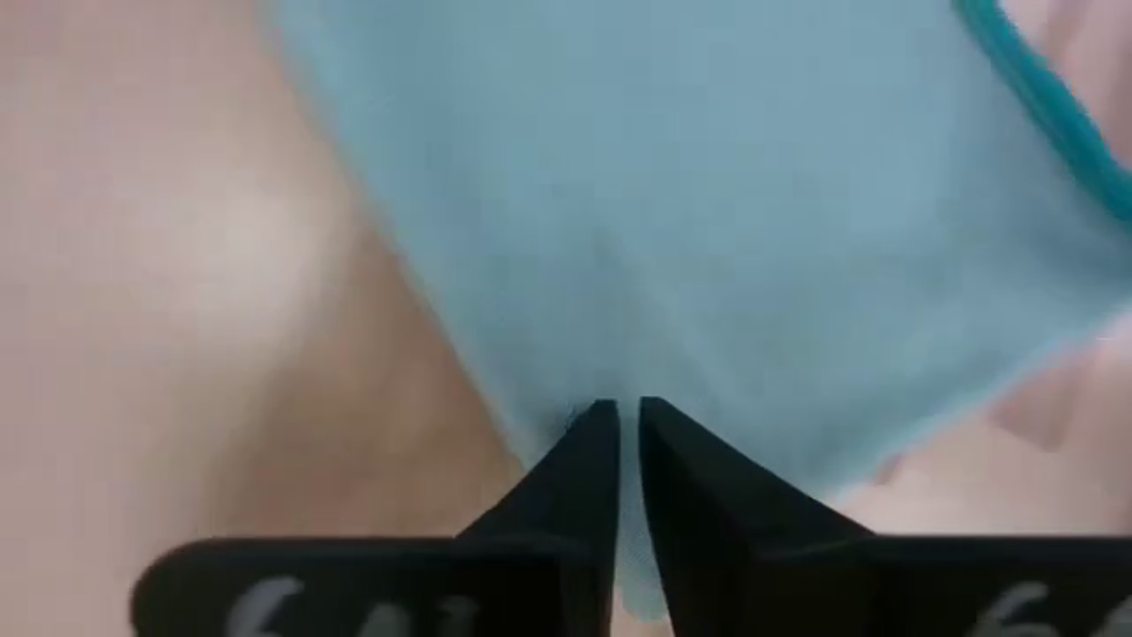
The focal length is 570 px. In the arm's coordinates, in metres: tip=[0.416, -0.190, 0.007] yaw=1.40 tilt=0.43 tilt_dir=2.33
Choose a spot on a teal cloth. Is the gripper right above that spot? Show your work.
Teal cloth: at (710, 211)
Going straight down, the gripper lands at: (611, 417)
Gap right in the picture ≈ 0.021 m
Gap up in the picture ≈ 0.042 m
Picture right, in the arm's axes = (cos(yaw), sin(yaw)) = (cos(1.40), sin(1.40)) = (0.170, 0.985)
Picture up, in the arm's axes = (-sin(yaw), cos(yaw)) = (-0.985, 0.170)
Move = gap right × picture right + gap up × picture up = 0.021 × (0.170, 0.985) + 0.042 × (-0.985, 0.170) = (-0.038, 0.028) m
New position = tip + move = (0.416, -0.190) + (-0.038, 0.028) = (0.378, -0.162) m
Distance to move = √((-0.038)² + 0.028²) = 0.047 m
Lined up (within 0.02 m)? 0.047 ≥ 0.02, so no
